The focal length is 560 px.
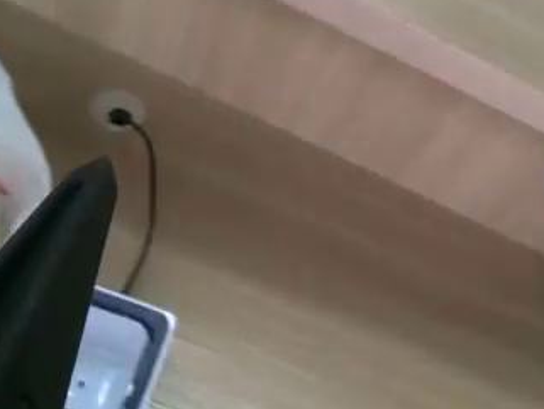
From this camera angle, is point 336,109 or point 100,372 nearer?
point 100,372

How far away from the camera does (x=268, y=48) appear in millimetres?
541

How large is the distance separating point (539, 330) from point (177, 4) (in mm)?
530

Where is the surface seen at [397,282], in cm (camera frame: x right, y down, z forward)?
(13.4, 8.3, 58.6)

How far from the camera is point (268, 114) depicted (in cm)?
60.9

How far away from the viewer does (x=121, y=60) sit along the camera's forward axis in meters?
0.601

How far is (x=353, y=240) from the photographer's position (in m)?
0.593

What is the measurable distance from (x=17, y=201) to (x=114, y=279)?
0.110 meters

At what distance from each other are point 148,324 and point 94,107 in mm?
261

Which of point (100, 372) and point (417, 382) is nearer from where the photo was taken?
point (100, 372)

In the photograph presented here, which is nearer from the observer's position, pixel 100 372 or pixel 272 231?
pixel 100 372

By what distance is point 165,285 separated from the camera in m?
0.490

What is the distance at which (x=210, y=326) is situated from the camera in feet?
1.594

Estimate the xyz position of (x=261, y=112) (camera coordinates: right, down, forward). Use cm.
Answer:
(-1.1, -10.1, 60.9)

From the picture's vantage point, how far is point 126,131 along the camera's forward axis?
560 millimetres

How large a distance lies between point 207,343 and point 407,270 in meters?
0.243

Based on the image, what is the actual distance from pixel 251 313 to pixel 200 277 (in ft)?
0.186

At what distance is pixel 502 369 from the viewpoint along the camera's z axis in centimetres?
57.7

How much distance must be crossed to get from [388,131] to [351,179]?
3.01 inches

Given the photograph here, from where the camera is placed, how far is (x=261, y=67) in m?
0.562

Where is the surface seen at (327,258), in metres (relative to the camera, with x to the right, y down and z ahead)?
(0.058, 0.056, 0.570)
